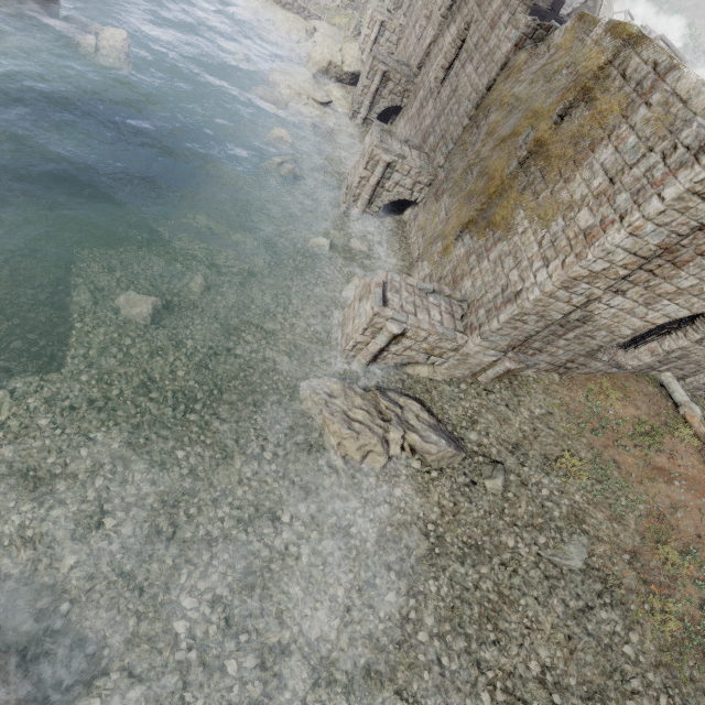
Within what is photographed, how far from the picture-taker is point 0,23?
16000mm

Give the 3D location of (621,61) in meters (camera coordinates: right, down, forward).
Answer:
(6.69, -7.23, 8.75)

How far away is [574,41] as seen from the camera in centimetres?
1026

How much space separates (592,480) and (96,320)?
1583 cm

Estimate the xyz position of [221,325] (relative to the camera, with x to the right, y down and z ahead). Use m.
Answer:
(-4.46, -0.92, 12.05)

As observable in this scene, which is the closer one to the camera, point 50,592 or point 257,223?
point 50,592

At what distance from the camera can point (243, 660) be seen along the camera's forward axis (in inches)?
289

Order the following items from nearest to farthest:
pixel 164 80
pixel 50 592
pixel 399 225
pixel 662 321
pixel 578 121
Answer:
pixel 50 592 → pixel 578 121 → pixel 662 321 → pixel 399 225 → pixel 164 80

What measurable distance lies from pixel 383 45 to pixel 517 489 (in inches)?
1270

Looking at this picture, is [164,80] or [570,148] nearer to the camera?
[570,148]

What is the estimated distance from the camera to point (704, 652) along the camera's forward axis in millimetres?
8984

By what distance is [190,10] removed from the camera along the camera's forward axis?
25703 millimetres

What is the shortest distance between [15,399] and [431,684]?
11889mm

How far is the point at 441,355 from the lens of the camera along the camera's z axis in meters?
11.8

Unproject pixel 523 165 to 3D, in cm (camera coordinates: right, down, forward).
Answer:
(541, -590, 1114)

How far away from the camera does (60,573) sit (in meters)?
7.20

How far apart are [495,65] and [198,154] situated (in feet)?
44.5

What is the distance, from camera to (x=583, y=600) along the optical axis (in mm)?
9312

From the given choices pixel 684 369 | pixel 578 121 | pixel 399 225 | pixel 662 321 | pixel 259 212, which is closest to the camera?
pixel 578 121

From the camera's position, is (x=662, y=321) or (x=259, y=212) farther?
(x=259, y=212)

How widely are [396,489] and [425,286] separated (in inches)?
251

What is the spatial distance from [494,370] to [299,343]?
22.7 feet

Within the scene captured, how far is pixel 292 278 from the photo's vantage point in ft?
47.3
